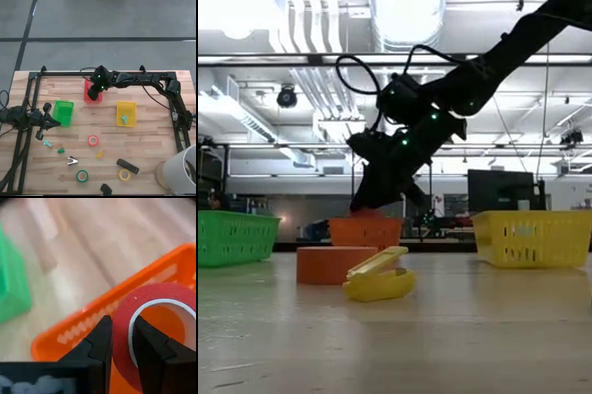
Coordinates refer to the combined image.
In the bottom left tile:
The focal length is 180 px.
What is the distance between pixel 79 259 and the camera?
9.24 inches

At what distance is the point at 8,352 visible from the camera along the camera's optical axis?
0.722 feet

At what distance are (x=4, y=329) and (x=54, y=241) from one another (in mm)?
140

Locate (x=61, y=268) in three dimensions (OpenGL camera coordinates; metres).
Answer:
(-0.048, 0.037, -0.240)

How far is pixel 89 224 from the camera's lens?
0.827 ft

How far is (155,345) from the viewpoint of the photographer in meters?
0.068

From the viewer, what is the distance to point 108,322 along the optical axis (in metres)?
0.094

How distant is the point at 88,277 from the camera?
0.219 m

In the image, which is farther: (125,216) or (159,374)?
(125,216)

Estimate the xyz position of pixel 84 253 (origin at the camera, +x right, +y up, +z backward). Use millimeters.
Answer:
(-17, 56, -235)

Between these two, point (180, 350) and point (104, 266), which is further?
point (104, 266)

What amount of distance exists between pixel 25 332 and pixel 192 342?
0.188 metres

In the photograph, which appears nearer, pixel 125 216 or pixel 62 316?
pixel 62 316

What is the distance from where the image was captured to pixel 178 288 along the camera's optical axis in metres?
0.099

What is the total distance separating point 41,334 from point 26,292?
4.15 inches

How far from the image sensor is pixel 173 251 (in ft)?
0.430

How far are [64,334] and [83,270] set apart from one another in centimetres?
10.0
